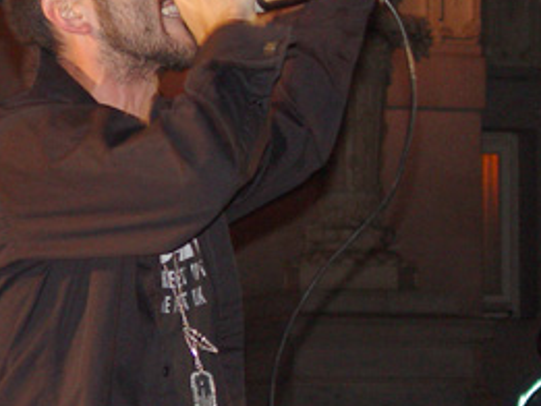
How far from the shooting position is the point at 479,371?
1878 centimetres

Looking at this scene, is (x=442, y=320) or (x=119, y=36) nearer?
(x=119, y=36)

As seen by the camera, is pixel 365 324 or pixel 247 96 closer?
pixel 247 96

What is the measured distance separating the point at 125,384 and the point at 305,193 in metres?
14.3

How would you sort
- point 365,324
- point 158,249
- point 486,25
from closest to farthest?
1. point 158,249
2. point 365,324
3. point 486,25

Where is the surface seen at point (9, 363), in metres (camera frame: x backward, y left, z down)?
(-3.53, 0.45, 0.28)

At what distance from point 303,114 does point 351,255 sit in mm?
13311

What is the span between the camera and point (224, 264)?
380 cm

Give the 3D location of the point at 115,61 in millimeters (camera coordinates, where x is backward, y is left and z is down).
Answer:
(-3745, 284, -259)

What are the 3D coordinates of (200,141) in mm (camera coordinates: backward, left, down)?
(-3341, 115, -99)

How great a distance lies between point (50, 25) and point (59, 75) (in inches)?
5.0

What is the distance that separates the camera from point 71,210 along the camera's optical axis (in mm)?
3406

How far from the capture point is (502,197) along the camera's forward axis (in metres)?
20.6

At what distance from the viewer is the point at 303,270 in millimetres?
17317

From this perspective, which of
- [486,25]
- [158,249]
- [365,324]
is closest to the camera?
[158,249]

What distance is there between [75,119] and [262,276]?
1469cm

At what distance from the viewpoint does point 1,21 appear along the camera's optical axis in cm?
1725

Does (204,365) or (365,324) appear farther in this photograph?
(365,324)

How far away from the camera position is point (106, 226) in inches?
134

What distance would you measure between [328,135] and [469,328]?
13.3 m

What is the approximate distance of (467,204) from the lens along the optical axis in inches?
734

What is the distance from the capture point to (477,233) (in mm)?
18679

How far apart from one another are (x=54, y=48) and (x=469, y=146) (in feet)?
49.4
